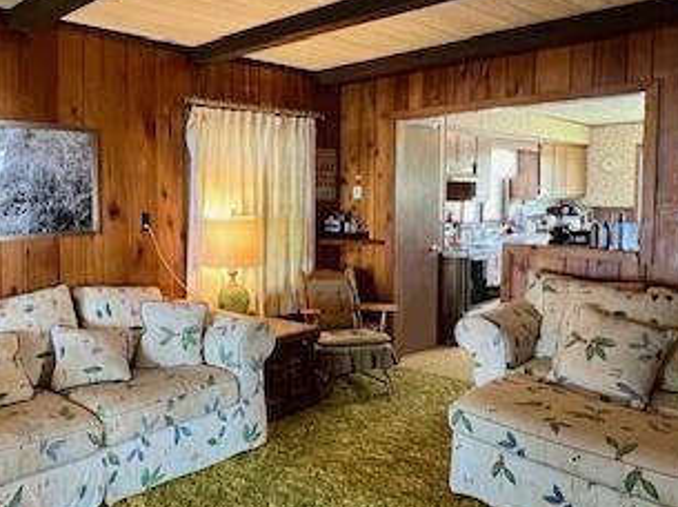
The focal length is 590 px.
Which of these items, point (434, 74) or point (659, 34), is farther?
point (434, 74)

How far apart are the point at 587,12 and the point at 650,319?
163cm

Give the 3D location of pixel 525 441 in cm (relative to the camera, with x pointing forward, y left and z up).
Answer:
(263, -70, -74)

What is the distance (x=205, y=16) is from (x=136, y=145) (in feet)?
2.97

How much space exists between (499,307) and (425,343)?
1.96 metres

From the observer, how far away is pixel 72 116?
3.09m

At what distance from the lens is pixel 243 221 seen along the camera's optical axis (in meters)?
3.69

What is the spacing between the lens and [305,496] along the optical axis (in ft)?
8.88

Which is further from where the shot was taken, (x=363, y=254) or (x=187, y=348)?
(x=363, y=254)

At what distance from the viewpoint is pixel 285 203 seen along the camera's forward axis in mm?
4459

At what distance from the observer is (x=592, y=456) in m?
2.49

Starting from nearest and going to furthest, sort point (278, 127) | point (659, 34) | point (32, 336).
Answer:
point (32, 336), point (659, 34), point (278, 127)

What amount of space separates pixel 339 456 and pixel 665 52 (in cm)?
282

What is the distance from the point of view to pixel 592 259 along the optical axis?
3.95 meters

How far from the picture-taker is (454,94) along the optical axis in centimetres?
435

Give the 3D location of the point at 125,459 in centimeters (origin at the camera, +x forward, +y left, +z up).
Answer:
(249, 96, -91)

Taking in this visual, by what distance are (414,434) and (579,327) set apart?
103cm

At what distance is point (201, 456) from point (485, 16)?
2.80 m

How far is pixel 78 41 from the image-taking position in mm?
3098

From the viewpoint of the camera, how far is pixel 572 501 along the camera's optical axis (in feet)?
8.39

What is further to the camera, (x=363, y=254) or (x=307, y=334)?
(x=363, y=254)

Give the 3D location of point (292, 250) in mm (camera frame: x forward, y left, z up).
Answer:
(4548, 404, 35)

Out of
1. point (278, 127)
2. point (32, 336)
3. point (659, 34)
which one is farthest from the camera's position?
point (278, 127)
